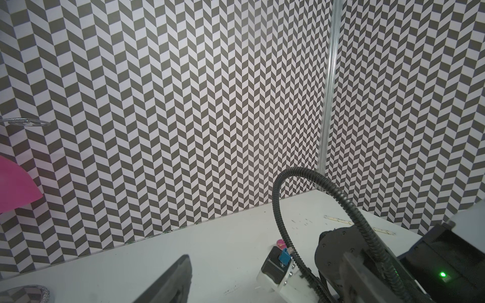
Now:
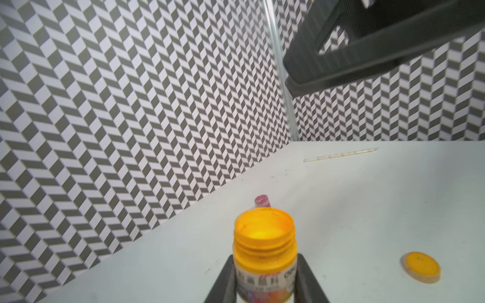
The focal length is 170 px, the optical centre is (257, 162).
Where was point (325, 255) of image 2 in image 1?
out of view
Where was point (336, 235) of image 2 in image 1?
out of view
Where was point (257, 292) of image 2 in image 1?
out of view
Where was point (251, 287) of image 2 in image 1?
out of view
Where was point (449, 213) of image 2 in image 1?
out of view
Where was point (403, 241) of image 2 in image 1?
out of view
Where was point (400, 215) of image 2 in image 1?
out of view
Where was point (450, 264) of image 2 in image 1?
out of view
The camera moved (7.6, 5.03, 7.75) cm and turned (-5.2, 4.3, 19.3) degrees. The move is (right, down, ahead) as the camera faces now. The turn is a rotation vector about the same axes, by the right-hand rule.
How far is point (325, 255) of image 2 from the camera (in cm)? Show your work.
In image 1: out of view, so can't triangulate
Depth by eye ≈ 25.5 cm
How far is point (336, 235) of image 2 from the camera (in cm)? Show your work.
In image 1: out of view, so can't triangulate
Depth by eye ≈ 28.0 cm
